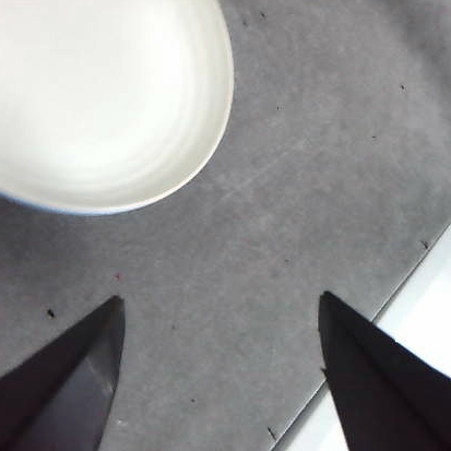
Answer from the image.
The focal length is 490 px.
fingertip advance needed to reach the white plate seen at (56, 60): 0.190 m
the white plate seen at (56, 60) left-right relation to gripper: left
